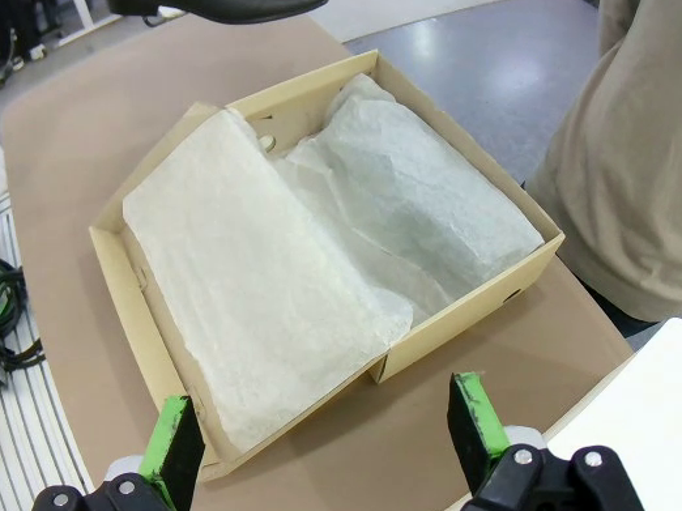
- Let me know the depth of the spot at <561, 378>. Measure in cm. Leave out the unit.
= 44.2
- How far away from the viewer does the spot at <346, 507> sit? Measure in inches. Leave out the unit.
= 15.8
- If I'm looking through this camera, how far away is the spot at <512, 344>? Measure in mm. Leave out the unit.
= 468
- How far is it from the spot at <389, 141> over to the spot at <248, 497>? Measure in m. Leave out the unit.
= 0.402
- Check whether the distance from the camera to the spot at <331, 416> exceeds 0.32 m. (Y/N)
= Y.
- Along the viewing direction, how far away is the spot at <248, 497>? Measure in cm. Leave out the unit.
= 41.5
